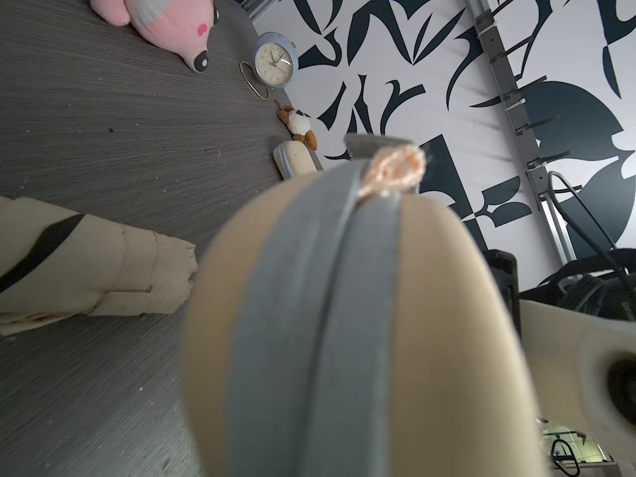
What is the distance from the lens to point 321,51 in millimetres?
662

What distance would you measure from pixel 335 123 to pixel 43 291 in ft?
2.164

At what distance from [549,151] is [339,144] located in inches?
19.39

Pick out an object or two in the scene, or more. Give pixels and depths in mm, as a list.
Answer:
- cream umbrella (77, 264): 180 mm

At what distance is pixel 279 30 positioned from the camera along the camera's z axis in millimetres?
682

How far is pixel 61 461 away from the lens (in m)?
0.184

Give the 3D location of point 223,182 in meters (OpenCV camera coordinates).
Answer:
(-0.128, -0.073, 0.380)

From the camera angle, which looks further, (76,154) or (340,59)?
(340,59)

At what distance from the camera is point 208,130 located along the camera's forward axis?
0.392m

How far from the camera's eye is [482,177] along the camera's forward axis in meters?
0.618

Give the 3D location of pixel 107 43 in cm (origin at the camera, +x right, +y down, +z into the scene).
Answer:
(-22.8, -20.0, 30.7)

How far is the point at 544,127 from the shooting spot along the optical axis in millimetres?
533

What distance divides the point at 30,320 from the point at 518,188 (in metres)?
0.794

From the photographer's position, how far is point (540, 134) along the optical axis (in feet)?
1.773

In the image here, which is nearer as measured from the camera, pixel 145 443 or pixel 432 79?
pixel 145 443

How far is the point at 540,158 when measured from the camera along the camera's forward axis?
54.6cm

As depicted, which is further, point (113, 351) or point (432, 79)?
point (432, 79)

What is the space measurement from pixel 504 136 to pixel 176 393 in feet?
2.393
